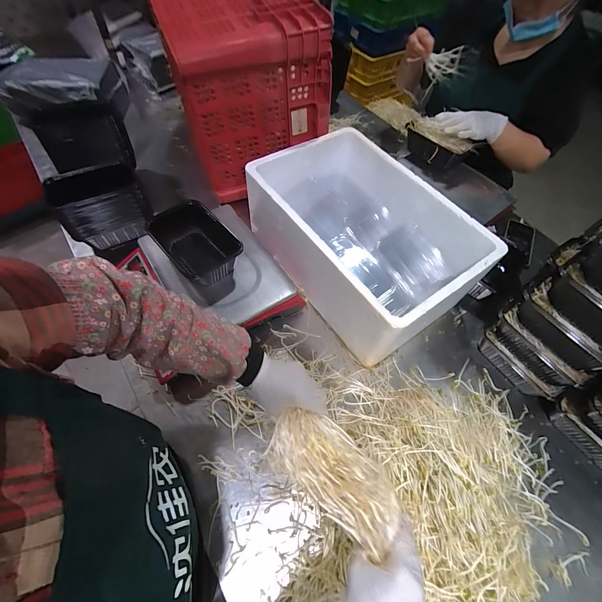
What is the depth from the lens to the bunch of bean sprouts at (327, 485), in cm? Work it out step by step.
Opposite edges: (277, 417), (396, 537)
Physical size across the line of sight: about 22.8 cm
Apparent size = sqrt((396 - 277)^2 + (537 - 417)^2) = 169 px
Focal length: about 310 px
Distance = focal length * physical size / apparent size = 310 * 22.8 / 169 = 41.8 cm
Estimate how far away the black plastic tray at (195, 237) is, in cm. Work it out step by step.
Opposite edges: (164, 210), (229, 275)
Physical size across the line of sight: about 18.2 cm
Apparent size = sqrt((229 - 164)^2 + (275 - 210)^2) = 92 px
Distance = focal length * physical size / apparent size = 310 * 18.2 / 92 = 61.3 cm
